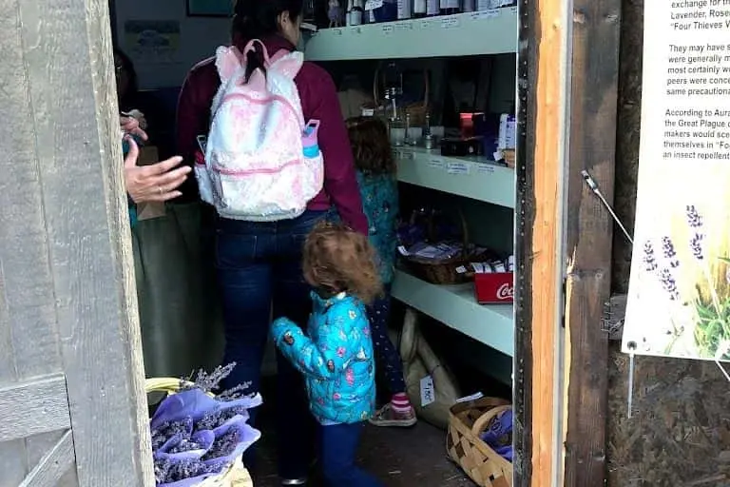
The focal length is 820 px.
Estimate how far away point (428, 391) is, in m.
3.613
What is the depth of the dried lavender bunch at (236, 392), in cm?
208.9
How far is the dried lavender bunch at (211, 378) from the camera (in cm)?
205.1
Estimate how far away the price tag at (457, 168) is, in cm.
314.6
